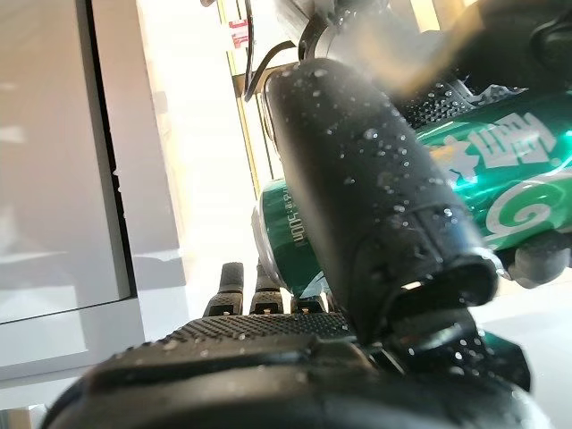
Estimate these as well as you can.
Operator: depth of the point at (120, 218)
In cm, please. Just the number.
Robot: 26.1
Operator: depth of the point at (125, 256)
In cm, please. Just the number.
Robot: 26.0
Operator: Estimate the true distance between the point at (120, 218) and the point at (125, 256). In cm, please. Just the number.
Robot: 3.6
